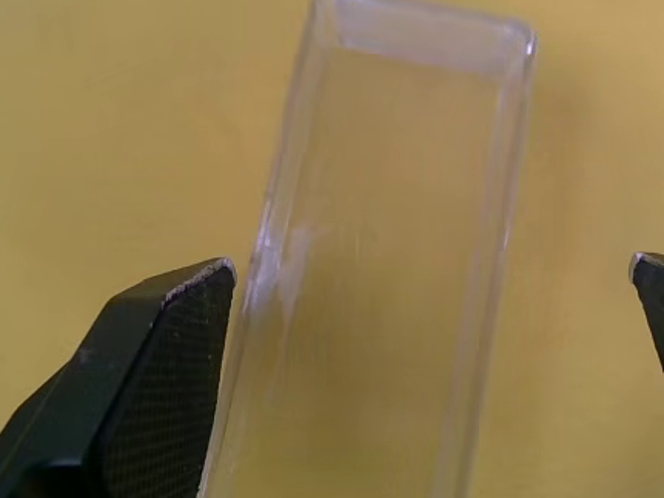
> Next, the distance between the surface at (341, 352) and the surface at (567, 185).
Around 5.3 centimetres, point to point.
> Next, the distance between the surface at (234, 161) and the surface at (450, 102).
Around 4.4 centimetres, point to point.
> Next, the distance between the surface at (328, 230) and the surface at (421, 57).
Around 3.9 centimetres, point to point.
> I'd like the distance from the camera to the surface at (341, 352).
Close to 11.3 centimetres.
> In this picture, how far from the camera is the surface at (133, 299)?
About 7.7 centimetres.
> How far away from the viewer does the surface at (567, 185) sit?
That's 11.4 centimetres.
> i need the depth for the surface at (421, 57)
It's about 11.8 centimetres away.
